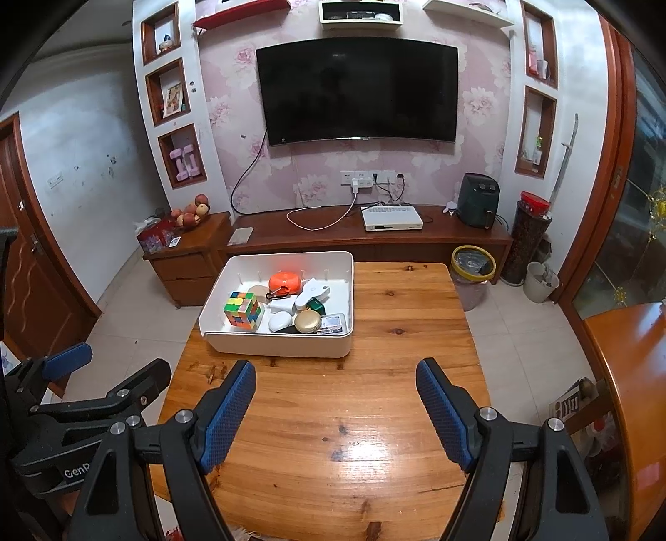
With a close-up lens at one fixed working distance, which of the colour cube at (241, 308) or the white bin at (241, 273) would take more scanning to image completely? The white bin.
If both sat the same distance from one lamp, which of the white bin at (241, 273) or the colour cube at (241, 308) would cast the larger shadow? The white bin.
